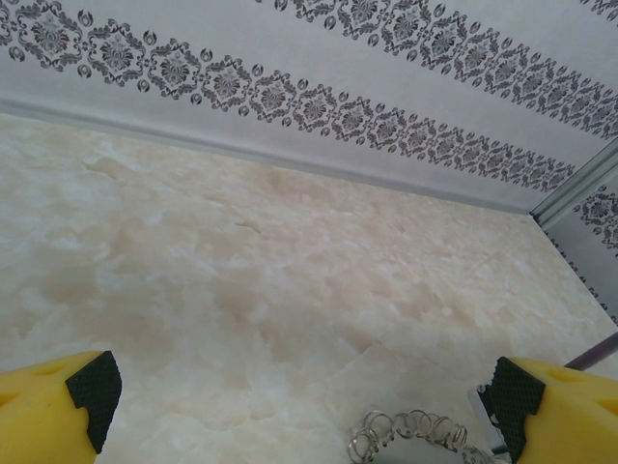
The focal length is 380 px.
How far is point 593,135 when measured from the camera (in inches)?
26.15

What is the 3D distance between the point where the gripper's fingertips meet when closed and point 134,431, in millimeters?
214

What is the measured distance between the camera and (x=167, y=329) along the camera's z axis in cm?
30.4

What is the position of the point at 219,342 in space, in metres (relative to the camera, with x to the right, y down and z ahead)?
(-0.069, 0.089, 0.314)

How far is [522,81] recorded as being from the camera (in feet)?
1.790

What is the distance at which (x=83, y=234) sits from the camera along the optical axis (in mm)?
328

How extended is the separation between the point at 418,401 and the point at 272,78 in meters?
0.390

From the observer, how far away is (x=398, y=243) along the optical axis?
50.6 cm

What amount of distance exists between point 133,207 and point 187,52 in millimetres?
184

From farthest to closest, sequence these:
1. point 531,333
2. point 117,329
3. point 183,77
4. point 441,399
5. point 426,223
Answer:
point 426,223 > point 531,333 > point 183,77 > point 441,399 > point 117,329

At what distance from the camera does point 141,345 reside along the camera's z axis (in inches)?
11.30

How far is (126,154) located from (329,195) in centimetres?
25.2

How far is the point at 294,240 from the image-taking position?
42.9cm

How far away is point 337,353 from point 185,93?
0.340 m

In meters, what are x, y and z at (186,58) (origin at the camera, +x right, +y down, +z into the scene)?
(-0.129, -0.197, 0.420)

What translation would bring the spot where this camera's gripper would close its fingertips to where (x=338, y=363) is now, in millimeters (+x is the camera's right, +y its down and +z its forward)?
(32, 83, 253)

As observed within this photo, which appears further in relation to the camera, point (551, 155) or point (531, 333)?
point (551, 155)

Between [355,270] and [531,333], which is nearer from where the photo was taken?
[355,270]

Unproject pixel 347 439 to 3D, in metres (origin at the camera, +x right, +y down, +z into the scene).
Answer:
(0.036, 0.164, 0.304)

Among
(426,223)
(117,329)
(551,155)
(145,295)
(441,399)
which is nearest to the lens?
(117,329)

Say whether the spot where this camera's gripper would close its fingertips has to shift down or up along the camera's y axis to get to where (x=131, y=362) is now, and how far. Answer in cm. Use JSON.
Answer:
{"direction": "down", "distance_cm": 5.9}

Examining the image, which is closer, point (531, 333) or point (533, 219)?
point (531, 333)

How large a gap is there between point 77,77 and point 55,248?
0.213 m

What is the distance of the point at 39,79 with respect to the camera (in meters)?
0.402

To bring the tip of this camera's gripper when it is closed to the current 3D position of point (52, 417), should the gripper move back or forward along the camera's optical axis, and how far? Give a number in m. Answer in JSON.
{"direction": "back", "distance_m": 0.022}

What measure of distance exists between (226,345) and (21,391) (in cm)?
25.3

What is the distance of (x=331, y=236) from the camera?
0.460 metres
